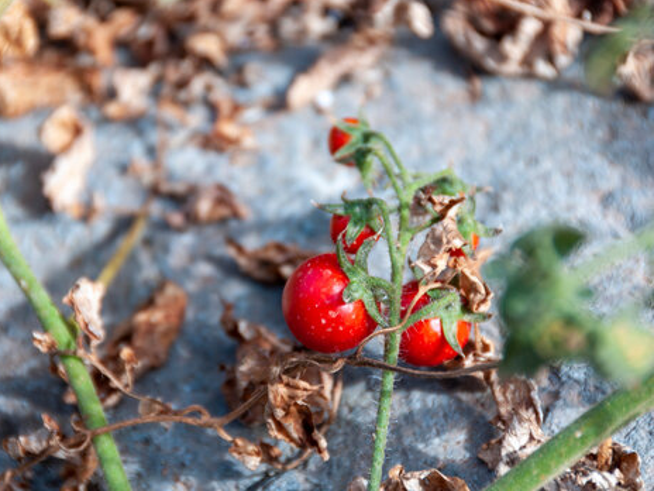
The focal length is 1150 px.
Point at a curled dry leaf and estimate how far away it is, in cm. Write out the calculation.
Location: (284, 385)
Endpoints: (221, 316), (329, 456)
Size in the image = √((329 − 221)² + (456 − 316)²) = 177 px
Real size ≈ 4.5 cm
Depth = focal length × real size / size in the image = 1150 × 4.5 / 177 = 29.2 cm
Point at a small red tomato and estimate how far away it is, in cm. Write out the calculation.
Location: (324, 306)
Endpoints: (300, 265), (347, 349)
Size in the image = √((347 − 300)² + (349 − 265)²) = 96 px
Real size ≈ 2.3 cm
Depth = focal length × real size / size in the image = 1150 × 2.3 / 96 = 27.6 cm
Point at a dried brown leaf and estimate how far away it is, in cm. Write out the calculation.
Location: (141, 340)
Endpoints: (100, 398), (181, 288)
Size in the image = √((181 − 100)² + (398 − 288)²) = 137 px
Real size ≈ 3.9 cm
Depth = focal length × real size / size in the image = 1150 × 3.9 / 137 = 32.7 cm
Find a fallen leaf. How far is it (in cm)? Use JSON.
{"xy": [31, 85], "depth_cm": 39.6}
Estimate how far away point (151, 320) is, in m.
0.334
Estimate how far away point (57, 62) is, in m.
0.408
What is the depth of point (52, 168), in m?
0.367
